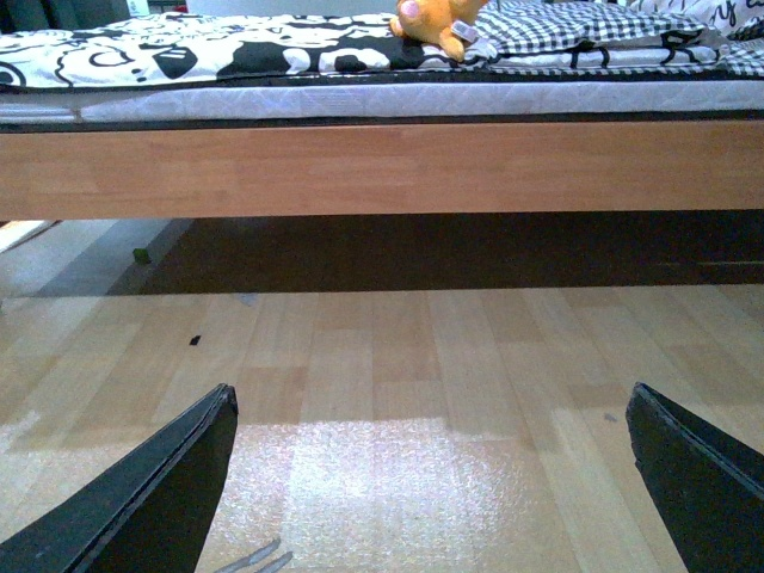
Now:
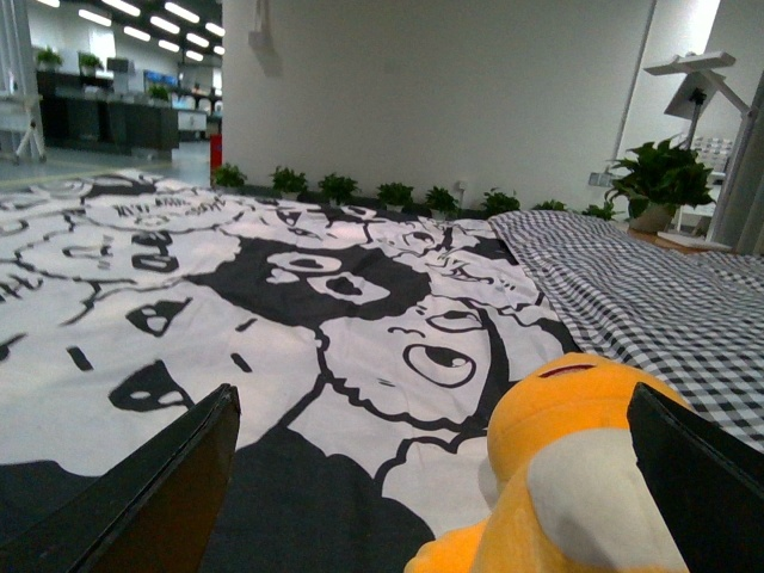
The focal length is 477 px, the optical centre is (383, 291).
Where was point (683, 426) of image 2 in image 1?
on the gripper
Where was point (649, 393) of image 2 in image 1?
on the gripper
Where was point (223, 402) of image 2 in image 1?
on the gripper
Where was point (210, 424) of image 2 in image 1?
on the gripper
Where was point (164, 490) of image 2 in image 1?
on the gripper
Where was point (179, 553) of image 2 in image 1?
on the gripper
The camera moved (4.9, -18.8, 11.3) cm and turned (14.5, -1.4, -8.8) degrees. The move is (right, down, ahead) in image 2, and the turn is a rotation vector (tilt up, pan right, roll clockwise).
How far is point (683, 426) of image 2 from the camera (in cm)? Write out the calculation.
Same point in image 1: it moves with the camera, so can't triangulate
Estimated depth: about 8.8 cm
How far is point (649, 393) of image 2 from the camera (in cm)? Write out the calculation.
Same point in image 1: it moves with the camera, so can't triangulate
Estimated depth: about 9.8 cm
